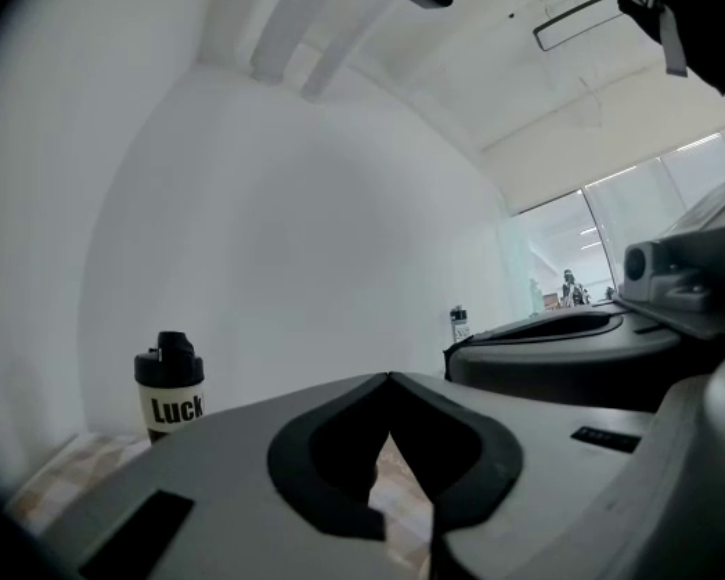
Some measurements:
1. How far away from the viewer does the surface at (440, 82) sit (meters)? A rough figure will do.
1.5
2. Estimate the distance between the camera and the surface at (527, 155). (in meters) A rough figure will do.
1.9
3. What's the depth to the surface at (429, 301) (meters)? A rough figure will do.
0.9
